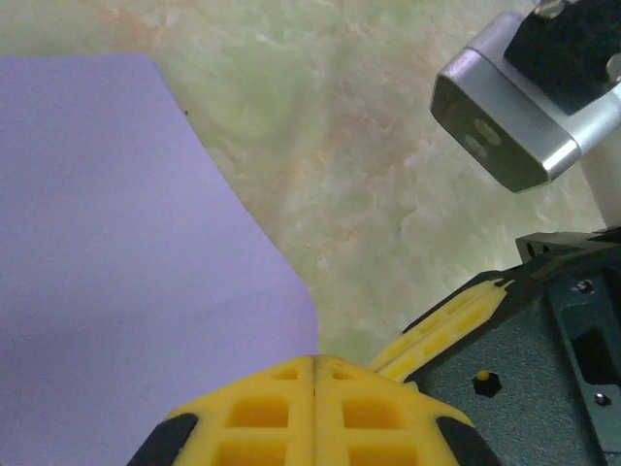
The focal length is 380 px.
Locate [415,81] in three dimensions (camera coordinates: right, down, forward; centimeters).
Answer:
(7.6, -10.9, 27.3)

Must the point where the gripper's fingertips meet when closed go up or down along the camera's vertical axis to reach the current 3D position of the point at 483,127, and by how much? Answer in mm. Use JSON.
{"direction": "up", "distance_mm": 58}

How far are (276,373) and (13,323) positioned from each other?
86mm

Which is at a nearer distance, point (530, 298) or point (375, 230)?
point (530, 298)

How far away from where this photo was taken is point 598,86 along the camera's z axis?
7.9 cm

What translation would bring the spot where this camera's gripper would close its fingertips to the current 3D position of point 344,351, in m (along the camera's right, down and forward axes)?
(0.014, 0.021, 0.068)

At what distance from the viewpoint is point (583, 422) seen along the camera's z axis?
0.269 ft

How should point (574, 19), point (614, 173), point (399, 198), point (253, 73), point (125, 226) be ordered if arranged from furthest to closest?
point (399, 198) → point (253, 73) → point (125, 226) → point (614, 173) → point (574, 19)

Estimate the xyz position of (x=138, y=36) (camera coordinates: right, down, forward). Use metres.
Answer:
(-0.077, -0.088, 0.169)

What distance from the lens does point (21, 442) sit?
0.339 feet

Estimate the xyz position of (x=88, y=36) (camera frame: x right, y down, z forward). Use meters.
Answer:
(-0.092, -0.082, 0.157)

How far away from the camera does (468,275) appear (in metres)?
0.22

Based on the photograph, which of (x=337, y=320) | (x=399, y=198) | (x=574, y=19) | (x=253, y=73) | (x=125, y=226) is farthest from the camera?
(x=399, y=198)

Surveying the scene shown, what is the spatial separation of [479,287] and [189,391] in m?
0.10

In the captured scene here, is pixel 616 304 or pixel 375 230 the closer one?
pixel 616 304

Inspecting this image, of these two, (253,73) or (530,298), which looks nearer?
(530,298)

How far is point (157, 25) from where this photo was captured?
176 millimetres

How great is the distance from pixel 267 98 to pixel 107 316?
127 mm

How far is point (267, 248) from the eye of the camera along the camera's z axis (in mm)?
163

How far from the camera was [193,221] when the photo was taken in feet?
0.49

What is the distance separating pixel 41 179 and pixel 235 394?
10.8 centimetres

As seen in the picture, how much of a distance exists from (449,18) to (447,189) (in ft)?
0.64

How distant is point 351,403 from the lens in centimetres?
7.1

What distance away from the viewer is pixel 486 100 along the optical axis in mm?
95

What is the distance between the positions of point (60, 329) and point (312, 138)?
14.0 centimetres

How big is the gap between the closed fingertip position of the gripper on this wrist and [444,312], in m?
0.05

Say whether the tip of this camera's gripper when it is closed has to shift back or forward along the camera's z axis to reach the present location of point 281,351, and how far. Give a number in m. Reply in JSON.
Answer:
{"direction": "forward", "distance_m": 0.054}
